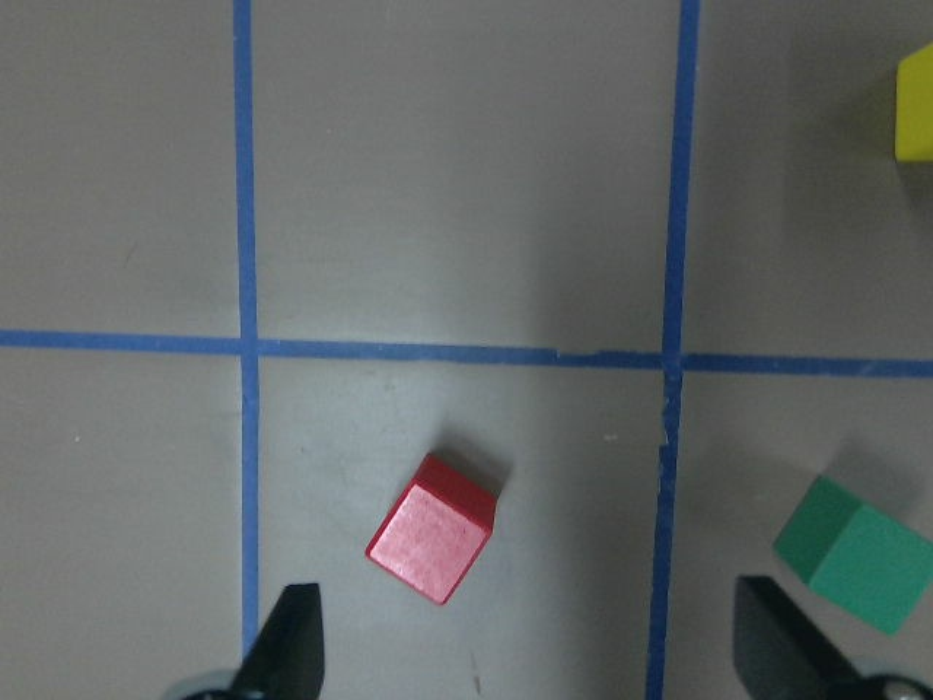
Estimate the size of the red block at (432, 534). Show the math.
True size: about 6.3 cm
Edge pixels: (403, 579), (468, 481)
Size in the image = sqrt((468 - 403)^2 + (579 - 481)^2) = 118 px
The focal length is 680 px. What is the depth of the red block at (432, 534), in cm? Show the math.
Depth = focal length * true size / size in the image = 680 * 6.3 / 118 = 36.3 cm
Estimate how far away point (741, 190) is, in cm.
35.8
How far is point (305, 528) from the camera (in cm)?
39.8
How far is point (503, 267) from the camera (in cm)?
37.2
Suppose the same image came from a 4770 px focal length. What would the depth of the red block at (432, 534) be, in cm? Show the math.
Depth = focal length * true size / size in the image = 4770 * 6.3 / 118 = 254.7 cm
